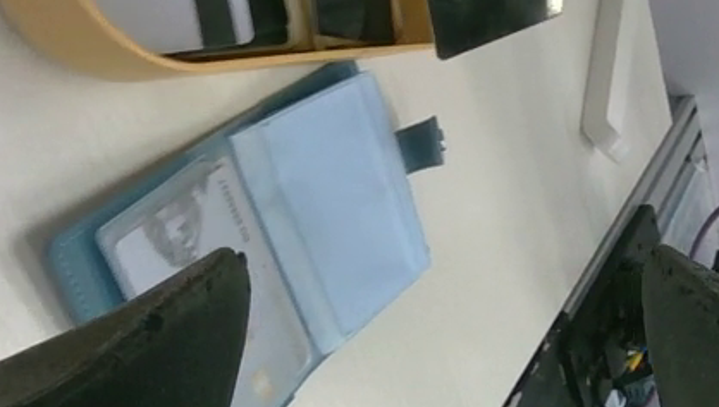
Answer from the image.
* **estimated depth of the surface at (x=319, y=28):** 28 centimeters
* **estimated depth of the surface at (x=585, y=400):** 49 centimeters
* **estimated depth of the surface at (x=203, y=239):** 25 centimeters
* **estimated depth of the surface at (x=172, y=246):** 24 centimeters
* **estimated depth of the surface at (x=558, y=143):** 49 centimeters
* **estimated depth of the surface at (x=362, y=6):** 30 centimeters
